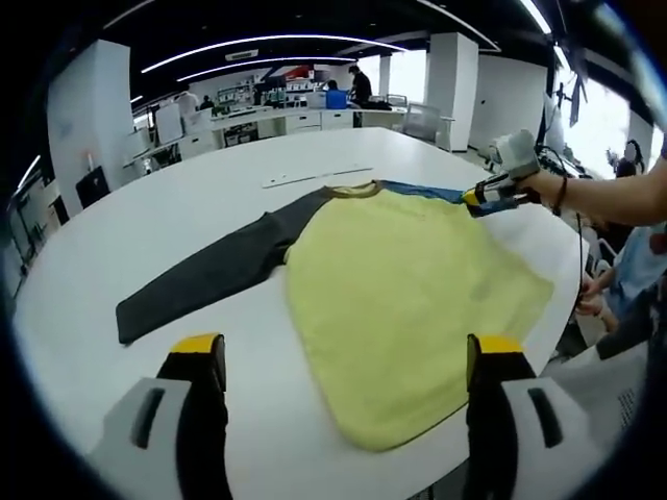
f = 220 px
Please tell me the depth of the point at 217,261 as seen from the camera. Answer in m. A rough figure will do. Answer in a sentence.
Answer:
From where the picture was taken, the point at 217,261 is about 0.28 m away.
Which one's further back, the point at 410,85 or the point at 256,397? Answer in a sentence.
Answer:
Checking the point at 410,85 against the point at 256,397, the farther from the camera turns out to be the point at 410,85.
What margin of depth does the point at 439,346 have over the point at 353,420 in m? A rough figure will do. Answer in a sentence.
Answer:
The difference in camera distance, the point at 439,346 minus the point at 353,420, is 0.05 m.
